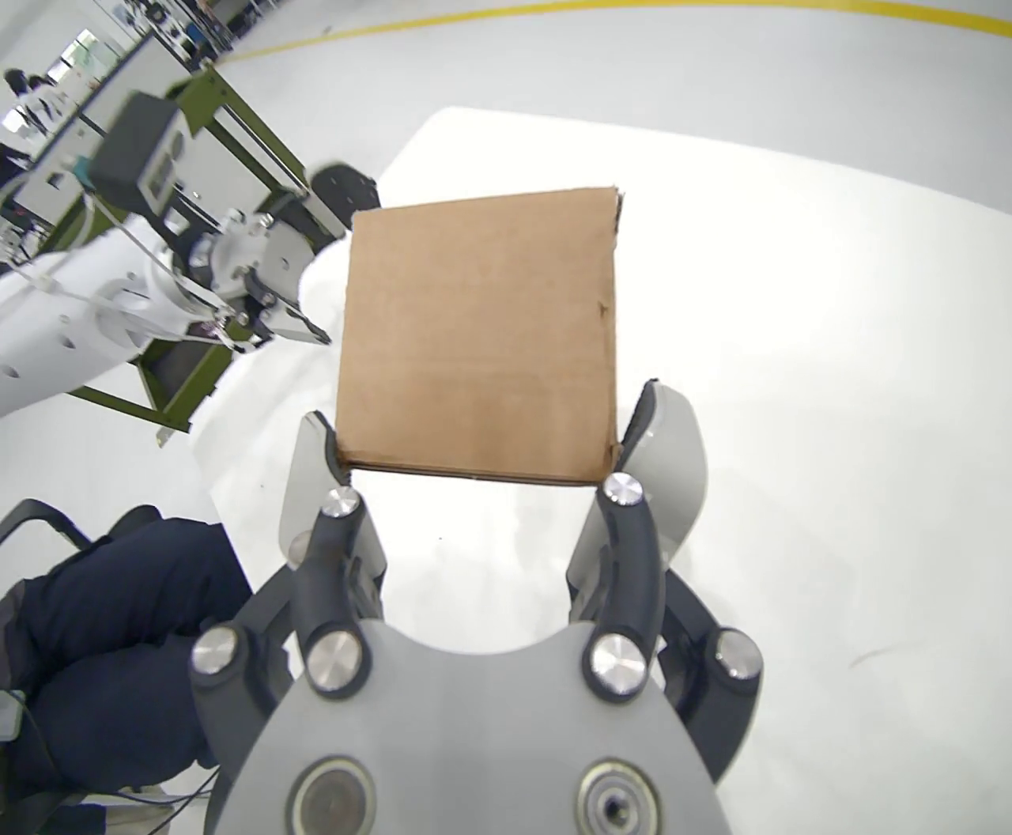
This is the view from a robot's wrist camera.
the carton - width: 7.8 centimetres
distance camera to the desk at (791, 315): 24.7 centimetres
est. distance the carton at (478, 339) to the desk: 25.8 centimetres
